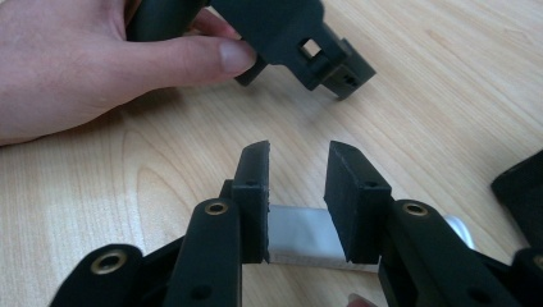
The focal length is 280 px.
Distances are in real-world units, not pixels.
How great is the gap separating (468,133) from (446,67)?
5.8 cm

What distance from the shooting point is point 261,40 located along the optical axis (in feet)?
0.356

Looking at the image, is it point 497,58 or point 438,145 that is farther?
point 497,58

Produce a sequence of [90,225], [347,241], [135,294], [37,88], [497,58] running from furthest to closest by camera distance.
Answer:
1. [497,58]
2. [90,225]
3. [37,88]
4. [347,241]
5. [135,294]

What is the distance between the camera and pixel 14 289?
0.112m

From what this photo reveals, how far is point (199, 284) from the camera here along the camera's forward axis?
0.049m

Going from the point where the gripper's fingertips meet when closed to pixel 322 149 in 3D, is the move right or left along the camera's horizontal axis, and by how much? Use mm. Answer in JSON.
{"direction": "right", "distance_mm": 19}

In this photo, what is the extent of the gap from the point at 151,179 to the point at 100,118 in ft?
0.181

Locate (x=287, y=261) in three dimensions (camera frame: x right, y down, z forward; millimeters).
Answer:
(7, 44, 112)

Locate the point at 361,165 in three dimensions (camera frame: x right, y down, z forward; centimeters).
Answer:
(2.7, 0.4, 8.3)

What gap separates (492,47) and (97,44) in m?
0.253

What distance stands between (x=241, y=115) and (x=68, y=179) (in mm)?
95

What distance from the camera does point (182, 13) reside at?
129 millimetres

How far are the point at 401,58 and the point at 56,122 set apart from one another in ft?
0.676

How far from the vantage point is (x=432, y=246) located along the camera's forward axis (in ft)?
0.188

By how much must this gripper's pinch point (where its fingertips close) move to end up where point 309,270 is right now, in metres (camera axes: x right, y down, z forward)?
(0.007, 0.044, 0.006)

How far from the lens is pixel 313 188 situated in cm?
13.9

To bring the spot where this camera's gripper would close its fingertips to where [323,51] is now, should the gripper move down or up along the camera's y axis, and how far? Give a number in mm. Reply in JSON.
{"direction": "up", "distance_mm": 46}

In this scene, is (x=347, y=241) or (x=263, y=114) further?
(x=263, y=114)

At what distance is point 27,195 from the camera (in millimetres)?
134

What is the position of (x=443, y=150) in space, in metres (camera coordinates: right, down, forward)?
(0.096, -0.001, 0.153)

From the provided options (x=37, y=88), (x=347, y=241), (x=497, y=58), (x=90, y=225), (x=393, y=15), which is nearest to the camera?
(x=347, y=241)

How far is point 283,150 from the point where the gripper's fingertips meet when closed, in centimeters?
3.9

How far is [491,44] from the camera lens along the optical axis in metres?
0.207

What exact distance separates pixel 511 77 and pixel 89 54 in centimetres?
24.8

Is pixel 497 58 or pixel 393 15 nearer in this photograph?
pixel 497 58

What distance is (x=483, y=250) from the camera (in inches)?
4.90
